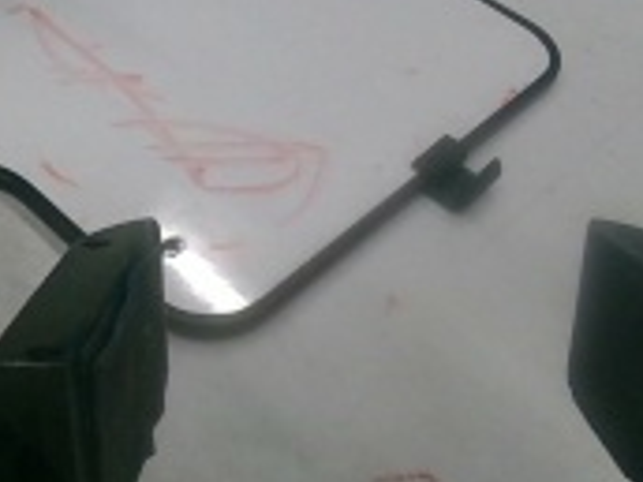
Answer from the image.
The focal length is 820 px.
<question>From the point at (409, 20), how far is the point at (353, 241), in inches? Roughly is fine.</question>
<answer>approx 4 in</answer>
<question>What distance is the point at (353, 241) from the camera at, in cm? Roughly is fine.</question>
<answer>It's about 20 cm away.</answer>
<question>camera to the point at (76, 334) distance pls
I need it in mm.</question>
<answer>Roughly 76 mm from the viewpoint.</answer>
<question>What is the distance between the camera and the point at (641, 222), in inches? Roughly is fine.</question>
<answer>The point at (641, 222) sits about 9 in away.</answer>
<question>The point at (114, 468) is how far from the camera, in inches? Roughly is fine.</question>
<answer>Estimated at 3 in.</answer>
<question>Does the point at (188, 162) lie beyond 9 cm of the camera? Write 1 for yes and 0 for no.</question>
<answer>1</answer>
